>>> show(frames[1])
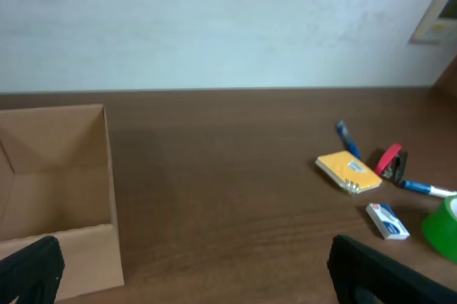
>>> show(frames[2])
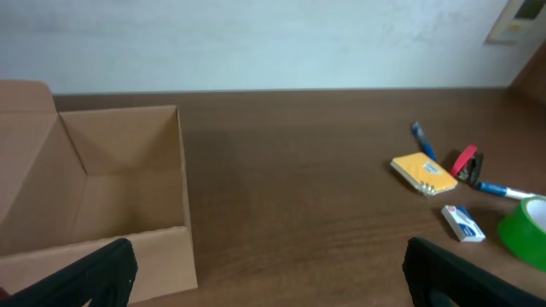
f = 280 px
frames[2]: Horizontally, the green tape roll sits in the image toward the right.
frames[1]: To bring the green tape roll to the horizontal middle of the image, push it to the left.
